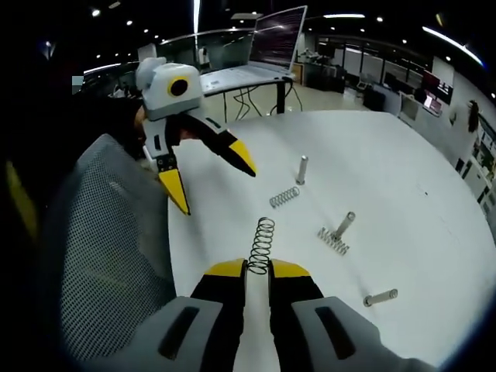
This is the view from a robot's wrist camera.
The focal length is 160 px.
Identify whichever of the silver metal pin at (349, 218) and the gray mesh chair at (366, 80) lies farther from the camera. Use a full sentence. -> In terms of distance to the camera, between the silver metal pin at (349, 218) and the gray mesh chair at (366, 80) the larger belongs to the gray mesh chair.
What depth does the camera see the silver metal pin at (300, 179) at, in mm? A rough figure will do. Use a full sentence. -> Along the camera's viewing axis, the silver metal pin at (300, 179) is 288 mm out.
